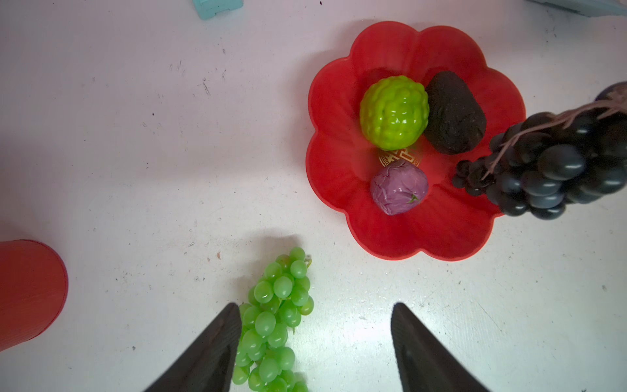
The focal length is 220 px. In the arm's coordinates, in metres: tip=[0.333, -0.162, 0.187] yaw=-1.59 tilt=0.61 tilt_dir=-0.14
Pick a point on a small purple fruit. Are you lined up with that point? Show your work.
Small purple fruit: at (399, 187)
Going straight down, the gripper lands at: (303, 263)
Error right in the picture ≈ 0.100 m
Error up in the picture ≈ 0.074 m
Picture right, in the arm's axes = (cos(yaw), sin(yaw)) = (cos(-1.59), sin(-1.59)) = (-0.019, -1.000)
Picture up, in the arm's axes = (-sin(yaw), cos(yaw)) = (1.000, -0.019)
Move = error right * picture right + error up * picture up = 0.100 * (-0.019, -1.000) + 0.074 * (1.000, -0.019) = (0.072, -0.101) m
Target = tip + move = (0.333, -0.162) + (0.072, -0.101) = (0.405, -0.263) m
Distance to move = sqrt(0.072^2 + (-0.101)^2) = 0.124 m
Lined up (within 0.02 m)? 0.124 >= 0.02, so no
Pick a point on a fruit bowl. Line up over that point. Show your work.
Fruit bowl: at (445, 229)
Going straight down, the gripper lands at: (303, 263)
Error right in the picture ≈ 0.165 m
Error up in the picture ≈ 0.032 m
Picture right, in the arm's axes = (cos(yaw), sin(yaw)) = (cos(-1.59), sin(-1.59)) = (-0.019, -1.000)
Picture up, in the arm's axes = (-sin(yaw), cos(yaw)) = (1.000, -0.019)
Move = error right * picture right + error up * picture up = 0.165 * (-0.019, -1.000) + 0.032 * (1.000, -0.019) = (0.029, -0.166) m
Target = tip + move = (0.333, -0.162) + (0.029, -0.166) = (0.362, -0.328) m
Distance to move = sqrt(0.029^2 + (-0.166)^2) = 0.169 m
Lined up before the move (within 0.02 m)? 0.169 >= 0.02, so no
